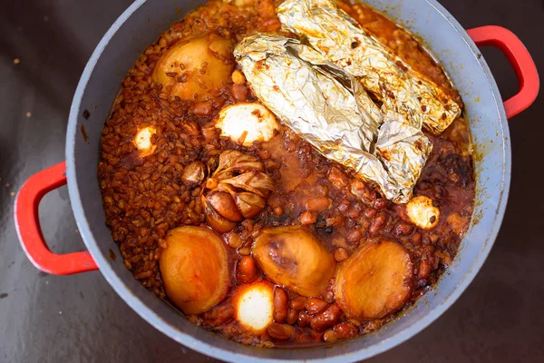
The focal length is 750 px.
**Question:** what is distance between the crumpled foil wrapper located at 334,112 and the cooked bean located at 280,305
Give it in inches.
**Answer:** 5.7 in.

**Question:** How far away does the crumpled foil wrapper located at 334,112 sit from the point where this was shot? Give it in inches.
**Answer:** 21.5 in.

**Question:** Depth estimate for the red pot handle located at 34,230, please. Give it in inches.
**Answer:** 19.6 in.

